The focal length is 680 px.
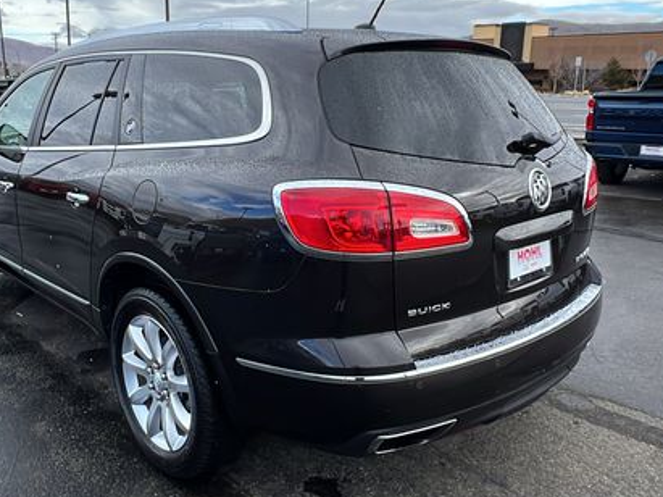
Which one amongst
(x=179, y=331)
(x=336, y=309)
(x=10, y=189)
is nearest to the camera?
(x=336, y=309)

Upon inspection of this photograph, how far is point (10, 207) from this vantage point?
391 centimetres

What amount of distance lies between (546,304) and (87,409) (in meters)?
2.24

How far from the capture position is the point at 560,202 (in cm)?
277

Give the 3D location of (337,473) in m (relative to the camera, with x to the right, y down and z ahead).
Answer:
(0.02, 0.96, 2.91)

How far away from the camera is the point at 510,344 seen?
2.49 metres

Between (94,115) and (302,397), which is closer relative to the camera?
(302,397)

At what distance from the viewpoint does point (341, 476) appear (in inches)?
114

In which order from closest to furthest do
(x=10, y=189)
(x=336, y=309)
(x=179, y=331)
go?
(x=336, y=309), (x=179, y=331), (x=10, y=189)

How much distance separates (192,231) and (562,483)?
5.99 ft

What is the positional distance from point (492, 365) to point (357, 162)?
2.81ft

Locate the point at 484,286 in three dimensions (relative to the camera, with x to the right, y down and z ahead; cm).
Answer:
(53, 13, 243)

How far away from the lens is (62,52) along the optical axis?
3.83 m

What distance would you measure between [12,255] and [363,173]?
2.81 m

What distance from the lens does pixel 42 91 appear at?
382cm

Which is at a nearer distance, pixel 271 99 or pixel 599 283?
pixel 271 99

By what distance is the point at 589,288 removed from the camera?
3089 millimetres

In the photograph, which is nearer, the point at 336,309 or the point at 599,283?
the point at 336,309

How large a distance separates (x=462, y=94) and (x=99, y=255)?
1.70 metres

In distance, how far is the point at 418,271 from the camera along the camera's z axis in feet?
7.26

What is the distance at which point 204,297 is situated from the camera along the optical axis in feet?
7.98

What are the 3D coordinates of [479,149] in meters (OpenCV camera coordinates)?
(0.54, -0.36, 2.52)

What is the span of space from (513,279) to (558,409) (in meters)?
1.25
